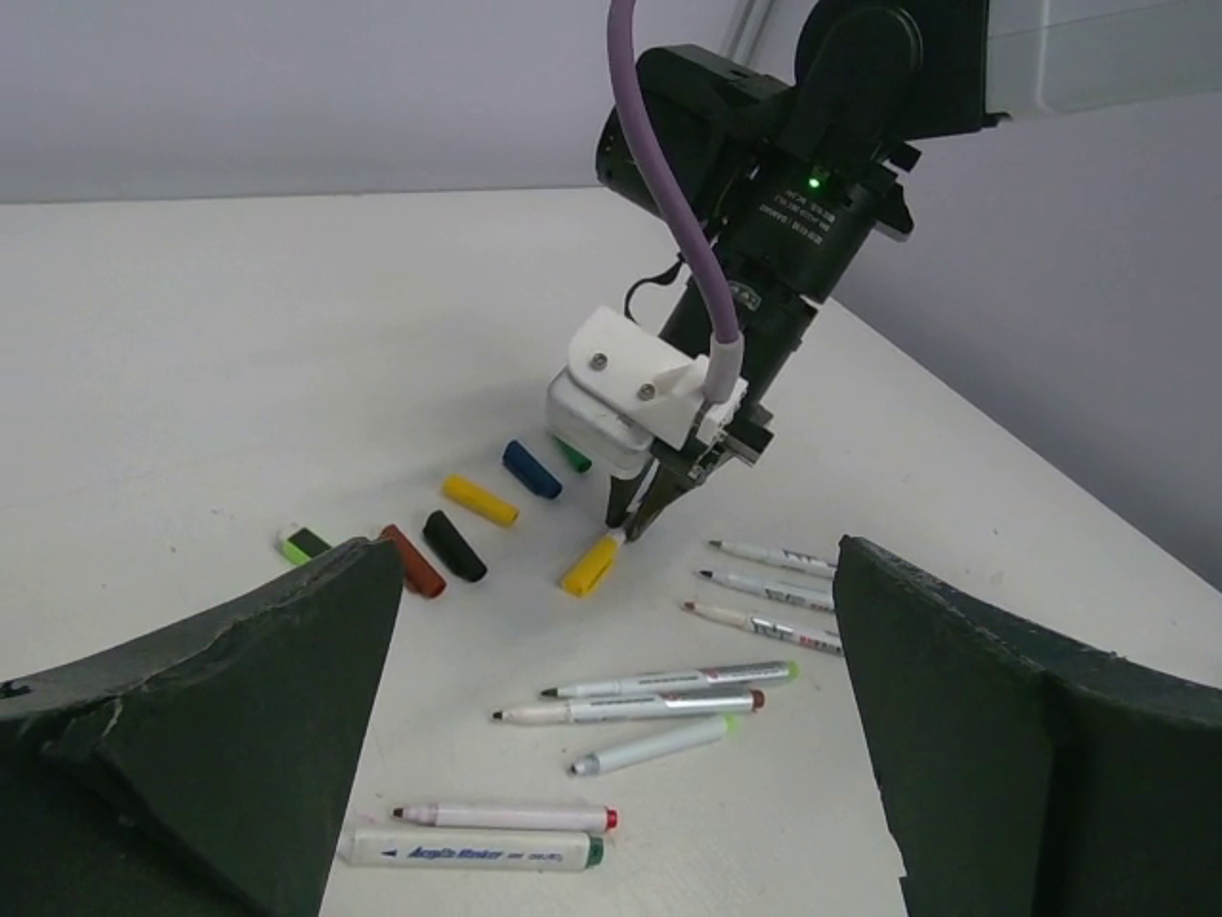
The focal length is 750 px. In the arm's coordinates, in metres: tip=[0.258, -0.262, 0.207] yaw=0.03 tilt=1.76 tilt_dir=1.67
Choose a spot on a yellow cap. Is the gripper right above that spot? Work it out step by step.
Yellow cap: at (464, 491)
Where the gripper would land: (445, 911)
Gap right in the image ≈ -0.030 m, ignoring height (the point only appears right of the landing spot because of the viewpoint)
Gap up in the image ≈ 0.196 m
Image right, in the arm's axes = (cos(yaw), sin(yaw)) = (cos(0.03), sin(0.03)) = (1.000, 0.030)
Image up, in the arm's axes = (-sin(yaw), cos(yaw)) = (-0.030, 1.000)
Move = gap right * image right + gap up * image up = -0.030 * (1.000, 0.030) + 0.196 * (-0.030, 1.000) = (-0.036, 0.195) m
New position = tip + move = (0.258, -0.262) + (-0.036, 0.195) = (0.222, -0.067) m
Length of the move = sqrt((-0.036)^2 + 0.195^2) = 0.198 m
Lined up (within 0.02 m)? 0.198 >= 0.02, so no
